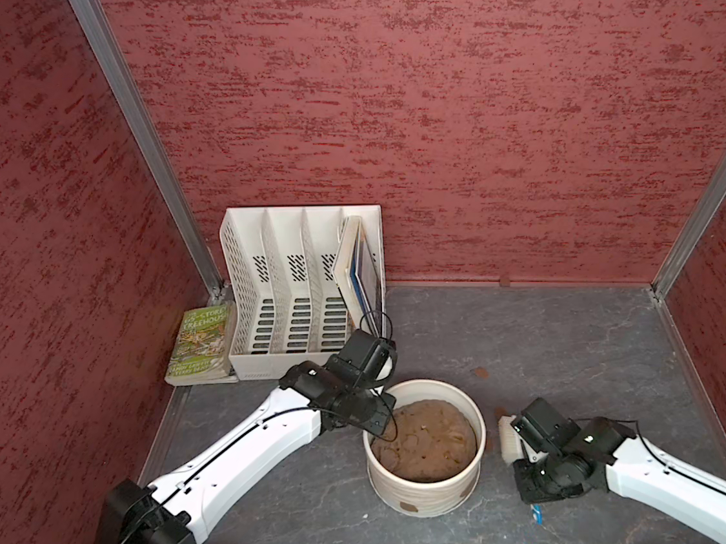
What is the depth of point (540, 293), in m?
1.23
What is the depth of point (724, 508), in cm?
47.2
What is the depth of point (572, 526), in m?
0.85
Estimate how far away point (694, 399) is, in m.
1.04
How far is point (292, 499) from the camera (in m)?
0.88
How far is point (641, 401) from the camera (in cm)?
101.9
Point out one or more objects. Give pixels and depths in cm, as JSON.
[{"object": "white ceramic pot with mud", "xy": [424, 461], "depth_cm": 80.8}, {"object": "white plastic file organizer", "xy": [285, 307], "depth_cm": 117.6}, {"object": "book in organizer", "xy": [357, 274], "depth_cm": 91.0}, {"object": "green paperback book", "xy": [202, 354], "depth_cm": 104.4}]
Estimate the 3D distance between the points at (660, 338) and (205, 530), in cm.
106.6
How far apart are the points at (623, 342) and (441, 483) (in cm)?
63.8
